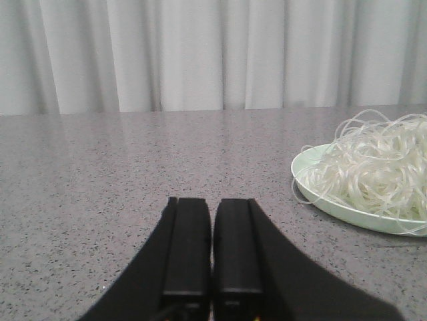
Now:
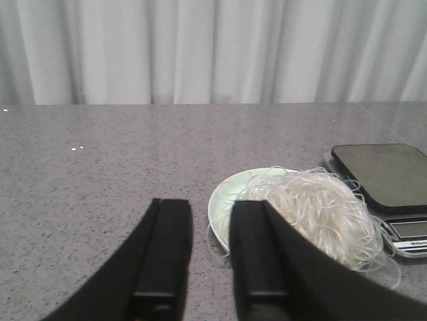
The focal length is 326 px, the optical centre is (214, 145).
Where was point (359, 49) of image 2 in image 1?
out of view
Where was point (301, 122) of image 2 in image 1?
[386, 117]
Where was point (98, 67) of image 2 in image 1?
[175, 75]
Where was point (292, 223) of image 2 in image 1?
[396, 165]
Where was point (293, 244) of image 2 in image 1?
on the gripper
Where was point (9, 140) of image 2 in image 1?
[96, 132]
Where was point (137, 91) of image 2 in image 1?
[210, 98]
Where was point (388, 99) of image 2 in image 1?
out of view
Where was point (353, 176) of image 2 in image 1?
out of view
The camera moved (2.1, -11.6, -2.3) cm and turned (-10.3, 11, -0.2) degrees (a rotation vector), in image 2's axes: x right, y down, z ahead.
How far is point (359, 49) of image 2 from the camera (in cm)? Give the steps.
Same point in image 1: out of view, so can't triangulate
Depth ~ 72.3 cm
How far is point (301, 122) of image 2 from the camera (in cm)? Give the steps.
Same point in image 1: (386, 117)
Lens distortion: small
Without the rotation = (386, 117) rotated by (10.3, -11, 0.2) degrees = (316, 61)
Disparity in y = 61 - 122 = -61 px
Pixels from centre = 61 - 145 = -84 px
Depth = (focal length * move down - pixels from centre * move ahead) / disparity = (326 * (-11.6) - (-84) * (-2.3)) / (-61) = (-3781.6 - 193.2) / (-61) = -3974.8 / (-61) = 65.2 cm
